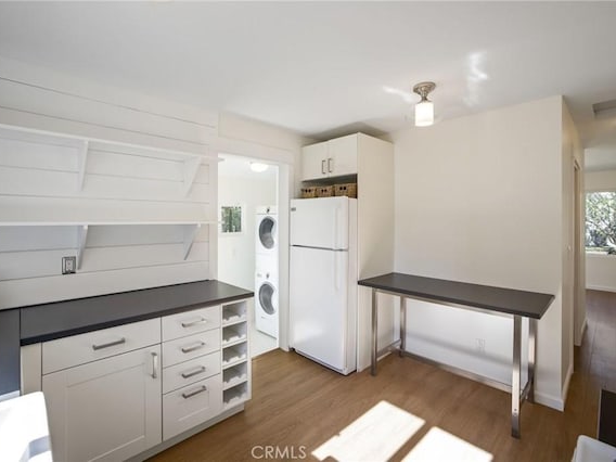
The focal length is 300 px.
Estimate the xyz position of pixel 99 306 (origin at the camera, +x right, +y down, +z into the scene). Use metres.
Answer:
(-1.27, 0.46, 1.82)

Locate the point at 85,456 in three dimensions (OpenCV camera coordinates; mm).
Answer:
(-1131, 1144, 1522)

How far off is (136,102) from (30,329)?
1579mm

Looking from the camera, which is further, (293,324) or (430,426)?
(293,324)

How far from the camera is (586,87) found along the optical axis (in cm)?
201

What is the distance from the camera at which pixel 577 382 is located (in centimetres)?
253

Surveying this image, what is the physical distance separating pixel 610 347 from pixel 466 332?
2.00m

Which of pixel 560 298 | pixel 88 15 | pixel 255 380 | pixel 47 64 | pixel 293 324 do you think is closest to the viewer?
pixel 88 15

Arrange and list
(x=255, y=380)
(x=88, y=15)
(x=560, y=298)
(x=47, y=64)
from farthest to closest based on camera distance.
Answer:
(x=255, y=380) → (x=560, y=298) → (x=47, y=64) → (x=88, y=15)

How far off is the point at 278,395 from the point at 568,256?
8.88 feet

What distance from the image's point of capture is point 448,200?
2778 mm

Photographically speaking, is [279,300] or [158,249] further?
[279,300]

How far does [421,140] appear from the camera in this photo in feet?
9.63

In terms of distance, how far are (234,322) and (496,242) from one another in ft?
7.32

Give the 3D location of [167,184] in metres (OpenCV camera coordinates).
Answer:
(-1.10, -0.36, 2.33)

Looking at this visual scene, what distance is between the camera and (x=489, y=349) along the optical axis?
2546 millimetres

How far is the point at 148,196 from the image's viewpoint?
7.32ft

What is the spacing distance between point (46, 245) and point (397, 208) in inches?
115

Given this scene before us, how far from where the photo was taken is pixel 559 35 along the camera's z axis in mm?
1456

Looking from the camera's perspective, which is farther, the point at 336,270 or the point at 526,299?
the point at 336,270

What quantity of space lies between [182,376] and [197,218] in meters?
1.19

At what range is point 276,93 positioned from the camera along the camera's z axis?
2.20 metres

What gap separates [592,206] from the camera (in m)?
5.87
